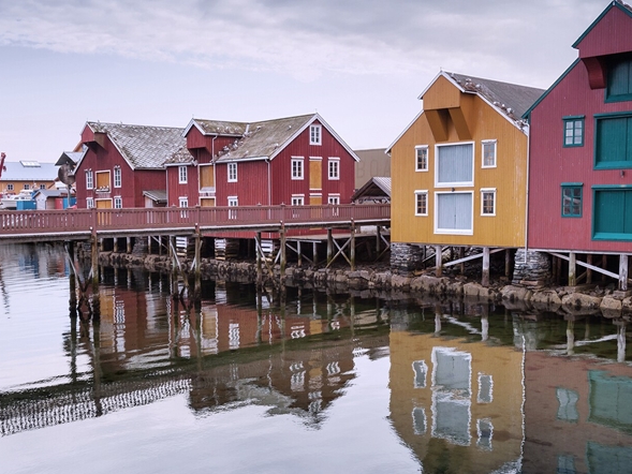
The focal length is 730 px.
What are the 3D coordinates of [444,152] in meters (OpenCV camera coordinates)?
(5.45, -3.56, 30.77)

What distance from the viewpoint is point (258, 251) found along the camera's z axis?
34.8 meters

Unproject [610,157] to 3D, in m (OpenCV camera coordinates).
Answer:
(10.48, -2.85, 25.63)

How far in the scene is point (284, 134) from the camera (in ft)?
128

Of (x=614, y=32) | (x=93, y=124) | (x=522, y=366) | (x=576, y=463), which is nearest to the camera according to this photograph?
(x=576, y=463)

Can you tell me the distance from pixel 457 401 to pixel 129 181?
119 feet

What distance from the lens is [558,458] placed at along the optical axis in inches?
468

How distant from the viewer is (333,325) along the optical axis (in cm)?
2493

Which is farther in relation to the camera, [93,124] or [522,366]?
[93,124]

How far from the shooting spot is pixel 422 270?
3279 cm

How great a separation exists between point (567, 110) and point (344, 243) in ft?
48.8

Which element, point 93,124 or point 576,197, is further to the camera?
point 93,124

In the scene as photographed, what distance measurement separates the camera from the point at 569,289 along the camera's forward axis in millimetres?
26723

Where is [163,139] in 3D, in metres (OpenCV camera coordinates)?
(-10.45, -6.68, 51.07)

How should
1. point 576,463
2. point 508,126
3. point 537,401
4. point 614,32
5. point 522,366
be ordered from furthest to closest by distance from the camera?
point 508,126 > point 614,32 > point 522,366 > point 537,401 > point 576,463

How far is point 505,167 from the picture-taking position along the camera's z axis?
2864 cm

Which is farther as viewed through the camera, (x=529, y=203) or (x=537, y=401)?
(x=529, y=203)

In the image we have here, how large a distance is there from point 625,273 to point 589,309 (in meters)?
1.80

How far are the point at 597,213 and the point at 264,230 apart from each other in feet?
46.6

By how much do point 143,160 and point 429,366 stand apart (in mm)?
33311

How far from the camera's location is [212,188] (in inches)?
1639

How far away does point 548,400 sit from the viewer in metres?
15.2

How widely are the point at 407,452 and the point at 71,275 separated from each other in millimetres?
18562
